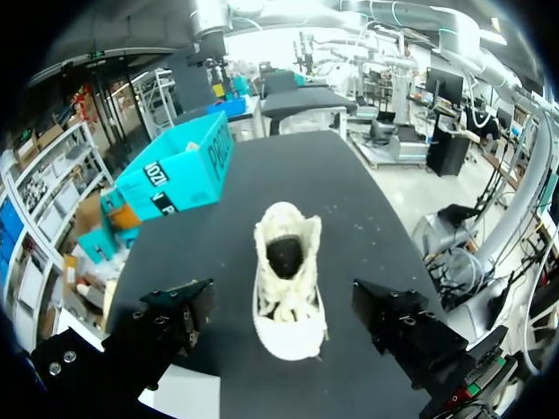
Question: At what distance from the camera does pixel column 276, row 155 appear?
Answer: It's about 62.2 centimeters away.

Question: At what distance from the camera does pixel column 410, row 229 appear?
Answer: It's about 115.6 centimeters away.

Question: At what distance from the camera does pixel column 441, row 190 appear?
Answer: It's about 141.5 centimeters away.

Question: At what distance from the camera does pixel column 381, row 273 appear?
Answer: It's about 27.4 centimeters away.

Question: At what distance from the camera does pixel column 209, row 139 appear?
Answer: It's about 45.3 centimeters away.

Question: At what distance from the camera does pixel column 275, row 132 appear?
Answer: It's about 135.0 centimeters away.

